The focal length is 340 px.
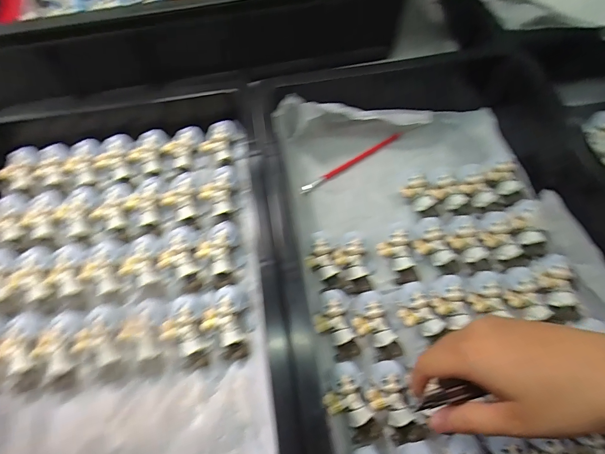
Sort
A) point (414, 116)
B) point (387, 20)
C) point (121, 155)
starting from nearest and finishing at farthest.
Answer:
point (121, 155) → point (414, 116) → point (387, 20)

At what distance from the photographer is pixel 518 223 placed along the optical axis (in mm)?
356

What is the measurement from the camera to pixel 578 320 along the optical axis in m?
0.32

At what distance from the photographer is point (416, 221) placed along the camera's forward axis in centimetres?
37.8

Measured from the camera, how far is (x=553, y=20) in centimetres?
37.4

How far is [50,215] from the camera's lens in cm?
34.8

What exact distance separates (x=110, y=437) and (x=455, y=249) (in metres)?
0.36

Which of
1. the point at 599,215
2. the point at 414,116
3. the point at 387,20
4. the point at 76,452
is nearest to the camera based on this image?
the point at 76,452

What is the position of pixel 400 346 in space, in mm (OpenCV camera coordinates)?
(92, 113, 318)

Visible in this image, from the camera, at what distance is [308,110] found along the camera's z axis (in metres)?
0.38

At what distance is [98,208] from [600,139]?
0.59 meters

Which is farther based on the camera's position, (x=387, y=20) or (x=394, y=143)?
(x=387, y=20)

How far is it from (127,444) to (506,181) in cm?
45.2

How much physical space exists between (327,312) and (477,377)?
5.72 inches

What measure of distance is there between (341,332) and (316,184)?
0.569 feet

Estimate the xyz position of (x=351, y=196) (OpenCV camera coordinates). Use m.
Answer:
(0.058, -0.036, 0.401)

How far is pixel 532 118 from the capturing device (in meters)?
0.39

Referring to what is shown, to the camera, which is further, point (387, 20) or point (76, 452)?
point (387, 20)

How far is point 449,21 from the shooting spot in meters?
0.54

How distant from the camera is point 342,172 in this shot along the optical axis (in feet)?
1.37

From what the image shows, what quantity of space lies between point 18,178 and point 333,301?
36.3 cm

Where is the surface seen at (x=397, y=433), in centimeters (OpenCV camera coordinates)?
(8.1, 17.6, 29.0)
